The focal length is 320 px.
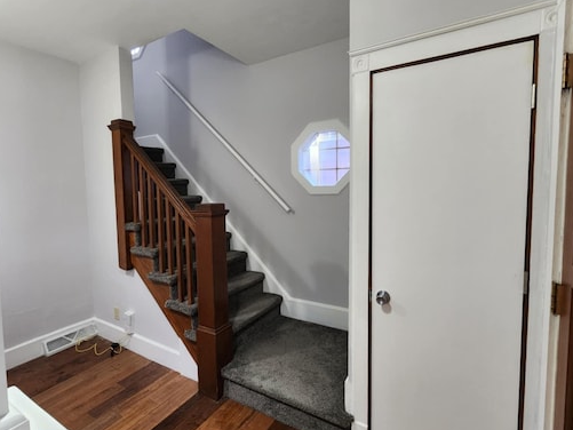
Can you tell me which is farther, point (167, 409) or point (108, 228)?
point (108, 228)

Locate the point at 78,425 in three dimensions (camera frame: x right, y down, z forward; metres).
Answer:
(-1.18, 1.19, 1.70)

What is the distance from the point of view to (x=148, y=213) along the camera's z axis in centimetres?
233

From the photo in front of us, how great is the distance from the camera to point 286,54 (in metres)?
2.59

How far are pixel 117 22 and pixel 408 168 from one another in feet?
6.76

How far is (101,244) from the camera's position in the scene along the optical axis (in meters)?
2.64

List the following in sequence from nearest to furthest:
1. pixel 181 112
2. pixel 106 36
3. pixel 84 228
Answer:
pixel 106 36 < pixel 84 228 < pixel 181 112

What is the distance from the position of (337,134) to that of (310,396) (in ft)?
5.78

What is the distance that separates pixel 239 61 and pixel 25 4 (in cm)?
151

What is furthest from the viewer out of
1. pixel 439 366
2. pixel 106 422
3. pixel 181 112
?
pixel 181 112

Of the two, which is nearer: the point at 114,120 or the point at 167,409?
the point at 167,409

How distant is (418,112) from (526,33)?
16.0 inches

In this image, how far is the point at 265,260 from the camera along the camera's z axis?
2852 millimetres

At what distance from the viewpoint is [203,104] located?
3058 mm

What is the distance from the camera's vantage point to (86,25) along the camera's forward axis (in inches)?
80.5

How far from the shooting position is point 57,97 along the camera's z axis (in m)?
2.45

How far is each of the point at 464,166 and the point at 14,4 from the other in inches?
102

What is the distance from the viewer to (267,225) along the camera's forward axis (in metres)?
2.81

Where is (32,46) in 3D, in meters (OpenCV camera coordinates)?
(-1.92, -1.28, 2.26)

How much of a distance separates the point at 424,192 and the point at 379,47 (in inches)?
25.7

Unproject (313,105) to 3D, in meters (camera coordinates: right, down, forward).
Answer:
(0.20, -0.85, 2.52)

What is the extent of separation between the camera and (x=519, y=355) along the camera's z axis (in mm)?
1301

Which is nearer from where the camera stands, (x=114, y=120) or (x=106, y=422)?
(x=106, y=422)
